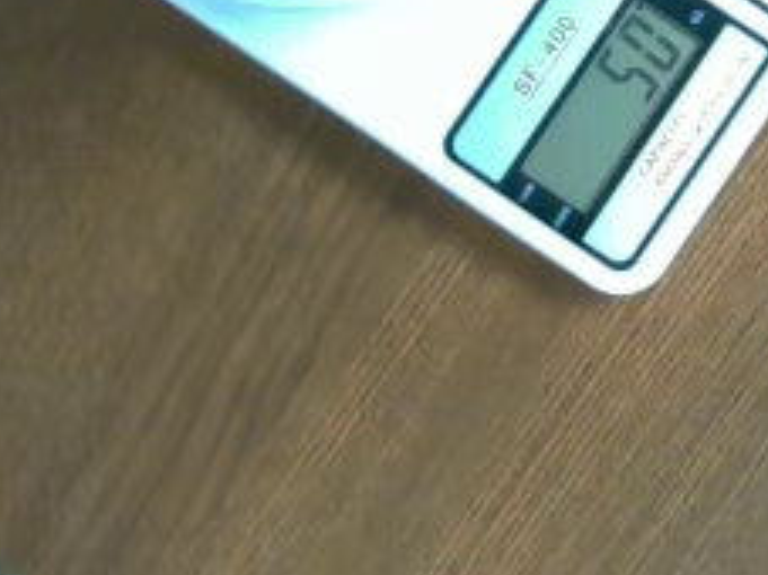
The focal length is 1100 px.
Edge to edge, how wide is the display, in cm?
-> 2.1 cm
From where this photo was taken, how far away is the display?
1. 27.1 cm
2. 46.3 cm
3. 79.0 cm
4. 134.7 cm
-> 1. 27.1 cm
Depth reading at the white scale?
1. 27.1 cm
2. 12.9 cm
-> 1. 27.1 cm
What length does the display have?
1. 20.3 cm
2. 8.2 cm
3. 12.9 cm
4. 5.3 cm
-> 4. 5.3 cm
